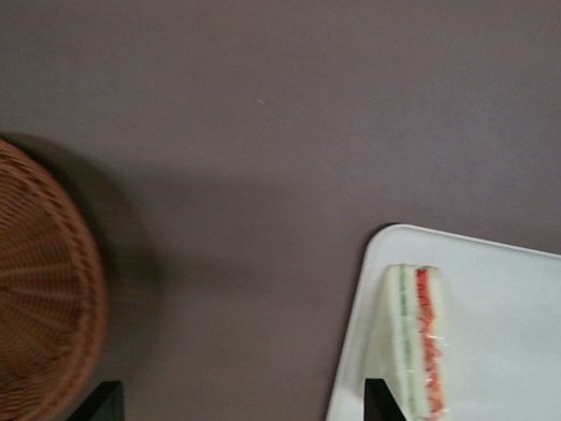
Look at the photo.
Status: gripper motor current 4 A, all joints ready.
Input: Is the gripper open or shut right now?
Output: Open
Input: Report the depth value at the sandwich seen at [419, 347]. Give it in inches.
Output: 13.9
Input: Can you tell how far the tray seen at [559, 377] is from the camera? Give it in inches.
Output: 16.1
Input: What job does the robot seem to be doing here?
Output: It seems to be reaching for the food to pick it up.
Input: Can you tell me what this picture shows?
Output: Seen from above, a white tray holding a white-bread sandwich with red and green filling sits on a plain greyish-brown surface, with part of a brown woven basket at the left and two dark gripper tips at the bottom edge.
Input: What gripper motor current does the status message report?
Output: The status message reports a gripper motor current of 4 A.
